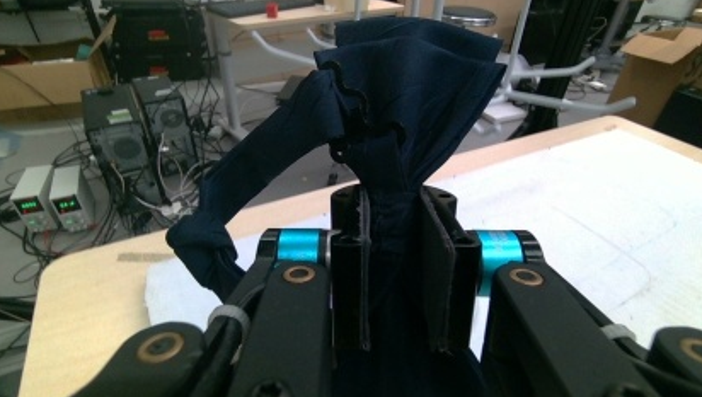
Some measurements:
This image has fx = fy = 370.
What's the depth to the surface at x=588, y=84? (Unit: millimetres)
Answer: about 2819mm
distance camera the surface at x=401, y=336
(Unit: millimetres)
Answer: about 85mm
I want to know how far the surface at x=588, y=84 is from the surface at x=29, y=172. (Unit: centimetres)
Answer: about 343.2cm
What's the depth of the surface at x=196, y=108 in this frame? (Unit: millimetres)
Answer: about 2105mm
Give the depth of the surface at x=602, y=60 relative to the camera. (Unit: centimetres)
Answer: about 312.2cm
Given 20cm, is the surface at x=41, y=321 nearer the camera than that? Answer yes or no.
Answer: no
